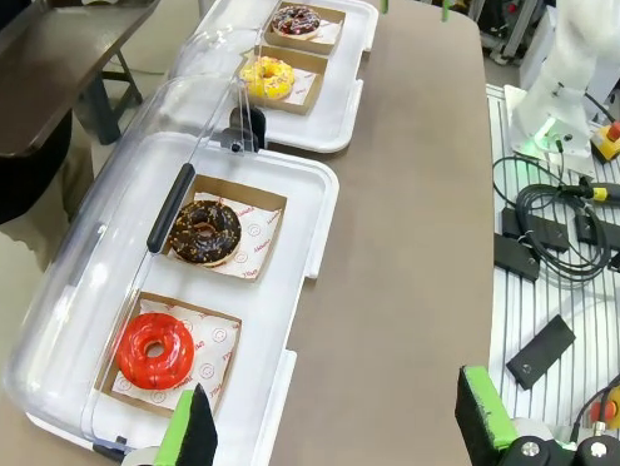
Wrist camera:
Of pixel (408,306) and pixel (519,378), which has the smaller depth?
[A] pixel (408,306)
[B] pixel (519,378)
[A] pixel (408,306)

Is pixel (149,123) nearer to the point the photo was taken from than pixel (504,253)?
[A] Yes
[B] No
[A] Yes

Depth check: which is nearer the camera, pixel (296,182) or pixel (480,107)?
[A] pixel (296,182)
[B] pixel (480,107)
[A] pixel (296,182)

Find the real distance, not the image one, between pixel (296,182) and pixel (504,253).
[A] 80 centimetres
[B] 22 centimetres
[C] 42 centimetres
[C] 42 centimetres

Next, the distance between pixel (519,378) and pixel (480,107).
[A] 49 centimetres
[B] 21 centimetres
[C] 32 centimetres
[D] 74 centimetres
[A] 49 centimetres

